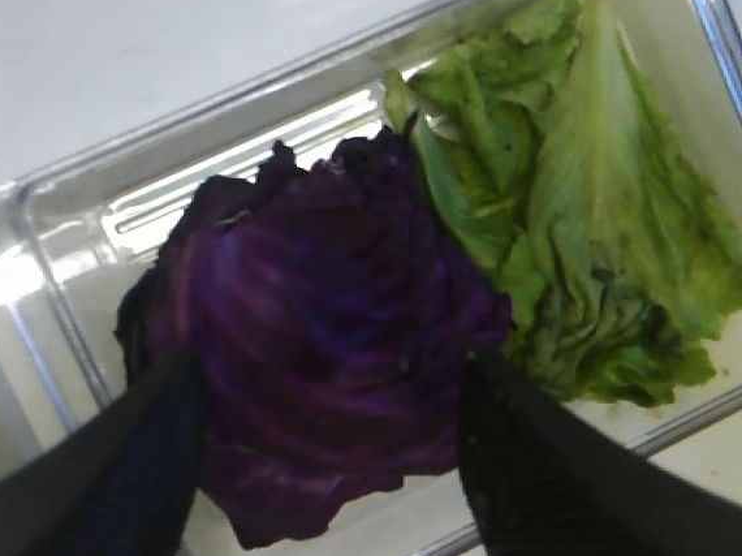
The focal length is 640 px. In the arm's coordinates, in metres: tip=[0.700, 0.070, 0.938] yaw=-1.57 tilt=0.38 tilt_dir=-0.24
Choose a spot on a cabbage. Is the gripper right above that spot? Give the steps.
Cabbage: at (326, 305)
Going straight down, the gripper lands at: (312, 354)
Error right in the picture: about 0.003 m
Error up in the picture: about 0.013 m
Picture right, in the arm's axes = (cos(yaw), sin(yaw)) = (cos(-1.57), sin(-1.57)) = (0.001, -1.000)
Picture up, in the arm's axes = (-sin(yaw), cos(yaw)) = (1.000, 0.001)
Move = error right * picture right + error up * picture up = 0.003 * (0.001, -1.000) + 0.013 * (1.000, 0.001) = (0.013, -0.003) m
New position = tip + move = (0.700, 0.070) + (0.013, -0.003) = (0.713, 0.067) m
Length of the move = sqrt(0.013^2 + (-0.003)^2) = 0.013 m
Lined up (within 0.02 m)? 0.013 < 0.02, so yes
